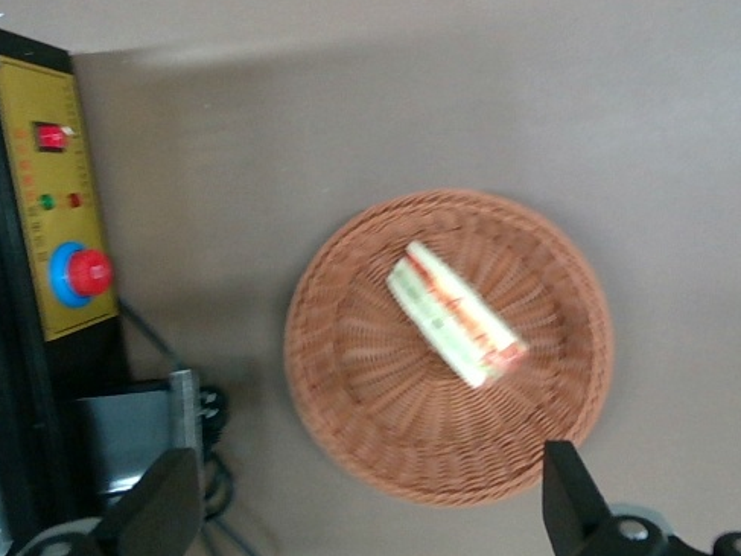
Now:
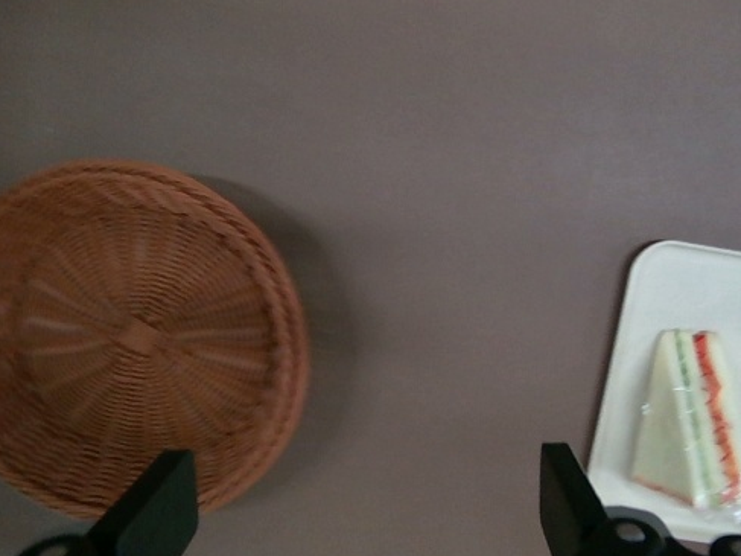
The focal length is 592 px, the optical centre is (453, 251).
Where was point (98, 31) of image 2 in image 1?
[344, 95]
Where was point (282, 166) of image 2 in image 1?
[525, 165]
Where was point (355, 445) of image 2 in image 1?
[645, 391]
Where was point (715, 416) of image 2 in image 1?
out of view
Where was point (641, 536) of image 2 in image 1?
on the gripper
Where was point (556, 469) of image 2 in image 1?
on the gripper
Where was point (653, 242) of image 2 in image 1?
out of view
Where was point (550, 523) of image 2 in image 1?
on the gripper
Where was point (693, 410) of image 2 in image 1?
out of view
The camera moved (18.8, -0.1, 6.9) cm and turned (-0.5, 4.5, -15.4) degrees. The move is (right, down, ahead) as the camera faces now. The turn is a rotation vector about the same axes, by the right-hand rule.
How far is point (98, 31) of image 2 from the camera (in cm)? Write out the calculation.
In image 1: (344, 95)
Lens distortion: small
Without the rotation = (344, 95) rotated by (0.5, -4.5, 15.4) degrees = (343, 57)
Disparity in x = 343 - 98 = 245 px
Pixels from centre = 343 - 453 = -110 px
Depth = (focal length * move right - pixels from centre * move ahead) / disparity = (592 * 18.8 - (-110) * 6.9) / 245 = (11129.6 - (-759)) / 245 = 11888.6 / 245 = 48.5 cm
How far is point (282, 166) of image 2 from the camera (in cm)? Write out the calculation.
In image 1: (525, 165)
Lens distortion: small
Without the rotation = (525, 165) rotated by (0.5, -4.5, 15.4) degrees = (500, 176)
Disparity in x = 500 - 282 = 218 px
Pixels from centre = 500 - 453 = 47 px
Depth = (focal length * move right - pixels from centre * move ahead) / disparity = (592 * 18.8 - 47 * 6.9) / 218 = (11129.6 - 324.3) / 218 = 10805.3 / 218 = 49.6 cm
